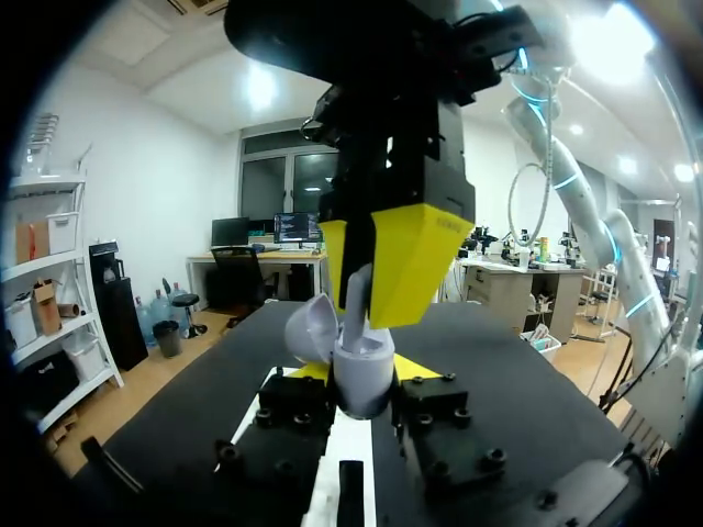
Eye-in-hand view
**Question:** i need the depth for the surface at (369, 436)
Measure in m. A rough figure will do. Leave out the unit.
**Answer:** 0.21

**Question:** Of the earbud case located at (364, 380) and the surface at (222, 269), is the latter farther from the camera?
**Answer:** Yes

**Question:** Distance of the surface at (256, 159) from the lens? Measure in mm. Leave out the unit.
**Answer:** 2886

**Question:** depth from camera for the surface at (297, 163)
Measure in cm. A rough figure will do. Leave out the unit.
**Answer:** 289

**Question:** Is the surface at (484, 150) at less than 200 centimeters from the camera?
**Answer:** No

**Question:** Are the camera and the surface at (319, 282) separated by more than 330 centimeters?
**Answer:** No

